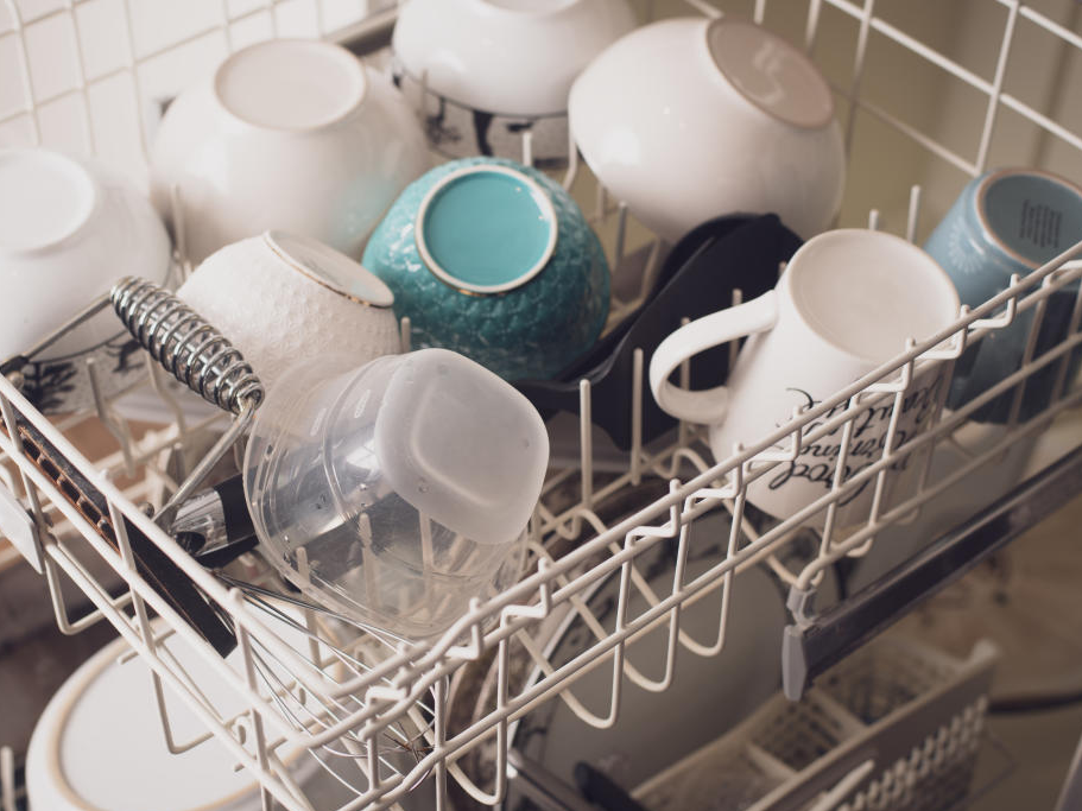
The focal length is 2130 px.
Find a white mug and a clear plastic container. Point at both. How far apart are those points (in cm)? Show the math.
White mug: pixel (815, 363), depth ~ 88.1 cm
Clear plastic container: pixel (397, 486), depth ~ 80.9 cm
Offset across the image ~ 17.9 cm
Depth offset = 88.1 - 80.9 = 7.2 cm
Straight-line distance = sqrt(offset across the image**2 + depth offset**2) = sqrt(17.9**2 + 7.2**2) = 19.3 cm
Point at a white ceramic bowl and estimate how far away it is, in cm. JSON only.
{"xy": [31, 265], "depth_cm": 93.4}
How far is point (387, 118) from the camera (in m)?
1.02
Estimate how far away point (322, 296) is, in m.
0.91
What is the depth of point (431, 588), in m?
0.83
